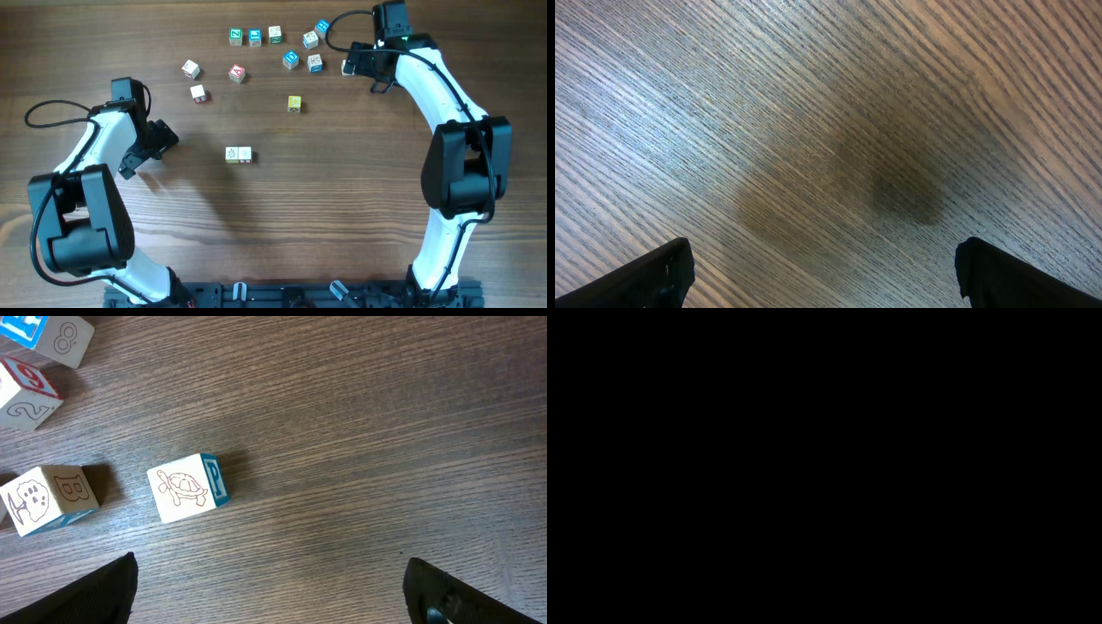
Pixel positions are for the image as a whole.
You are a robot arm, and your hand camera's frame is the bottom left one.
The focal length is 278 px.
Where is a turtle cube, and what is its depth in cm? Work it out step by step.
Location: (185, 487)
Endpoints: (154, 496), (222, 476)
Apparent size = sqrt((222 - 154)**2 + (496 - 476)**2) = 71 px
True size ~ 3.8 cm
Depth = focal length * true size / apparent size = 278 * 3.8 / 71 = 14.9 cm
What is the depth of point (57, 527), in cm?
17.0
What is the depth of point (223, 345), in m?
0.171
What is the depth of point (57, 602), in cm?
6.2
